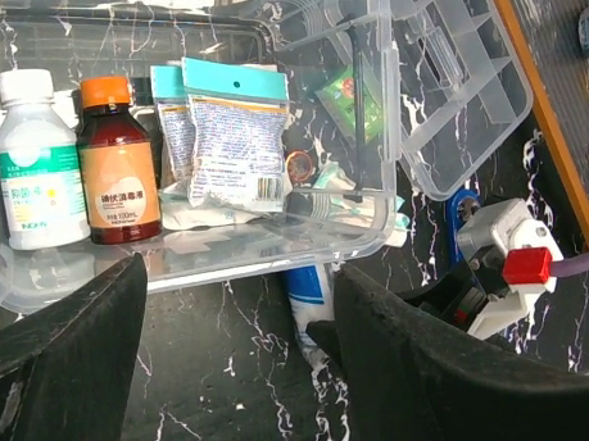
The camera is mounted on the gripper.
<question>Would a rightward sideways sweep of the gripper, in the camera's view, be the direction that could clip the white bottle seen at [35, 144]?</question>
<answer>no</answer>
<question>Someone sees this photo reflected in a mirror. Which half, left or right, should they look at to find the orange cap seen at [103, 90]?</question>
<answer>right</answer>
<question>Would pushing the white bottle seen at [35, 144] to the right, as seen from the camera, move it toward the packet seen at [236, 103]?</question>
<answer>yes</answer>
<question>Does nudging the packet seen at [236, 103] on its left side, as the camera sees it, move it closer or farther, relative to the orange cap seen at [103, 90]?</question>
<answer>farther</answer>
